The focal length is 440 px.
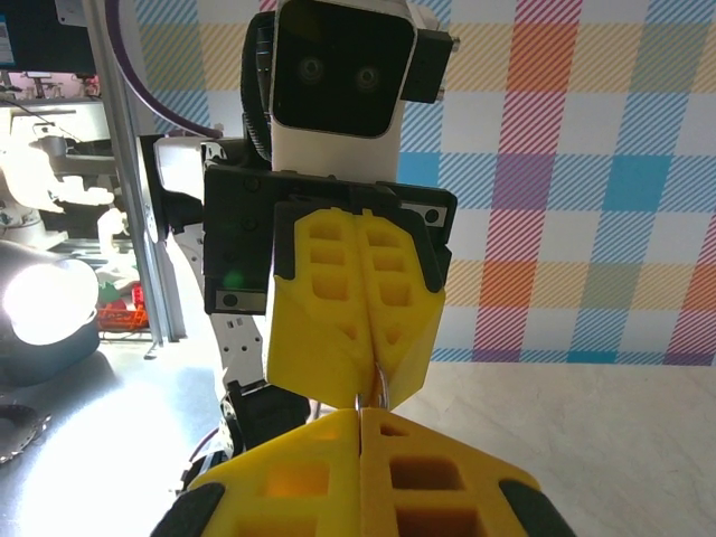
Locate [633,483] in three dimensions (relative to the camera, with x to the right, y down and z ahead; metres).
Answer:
(0.332, 0.253, 0.515)

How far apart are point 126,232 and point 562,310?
104.3 cm

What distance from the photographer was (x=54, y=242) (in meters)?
1.209

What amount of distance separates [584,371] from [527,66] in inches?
19.04

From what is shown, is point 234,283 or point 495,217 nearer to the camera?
point 234,283

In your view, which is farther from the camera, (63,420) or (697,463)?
(63,420)

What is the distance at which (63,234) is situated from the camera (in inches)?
48.06

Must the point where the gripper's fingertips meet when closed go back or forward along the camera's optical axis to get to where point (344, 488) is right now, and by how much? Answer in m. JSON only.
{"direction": "back", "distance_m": 0.030}

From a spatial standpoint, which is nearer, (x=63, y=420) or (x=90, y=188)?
(x=63, y=420)

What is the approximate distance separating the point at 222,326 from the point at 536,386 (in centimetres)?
49.6

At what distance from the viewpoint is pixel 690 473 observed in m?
0.531

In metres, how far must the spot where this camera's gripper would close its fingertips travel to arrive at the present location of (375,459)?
0.023

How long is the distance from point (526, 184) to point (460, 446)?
0.673 metres

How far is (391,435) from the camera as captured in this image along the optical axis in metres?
0.081

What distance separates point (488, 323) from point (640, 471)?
31.0 centimetres

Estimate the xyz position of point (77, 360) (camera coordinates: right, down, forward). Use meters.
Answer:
(-0.442, 0.146, 0.701)

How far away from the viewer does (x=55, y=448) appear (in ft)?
1.850

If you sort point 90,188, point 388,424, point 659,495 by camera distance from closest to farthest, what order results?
1. point 388,424
2. point 659,495
3. point 90,188

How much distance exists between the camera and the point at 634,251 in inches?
28.19

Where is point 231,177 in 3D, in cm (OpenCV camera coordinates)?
(-4.3, -3.3, 15.5)

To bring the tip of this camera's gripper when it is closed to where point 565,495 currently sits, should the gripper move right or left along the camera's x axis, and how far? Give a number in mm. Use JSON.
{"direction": "right", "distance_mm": 244}

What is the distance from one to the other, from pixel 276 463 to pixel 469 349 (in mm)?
773

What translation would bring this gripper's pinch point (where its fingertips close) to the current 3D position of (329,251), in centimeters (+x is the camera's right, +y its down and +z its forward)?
(-0.9, -4.1, 4.1)

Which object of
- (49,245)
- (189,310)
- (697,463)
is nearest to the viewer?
(697,463)

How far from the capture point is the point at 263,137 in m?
0.232

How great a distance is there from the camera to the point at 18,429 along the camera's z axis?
58.8 centimetres

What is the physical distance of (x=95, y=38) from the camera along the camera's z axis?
59.7cm
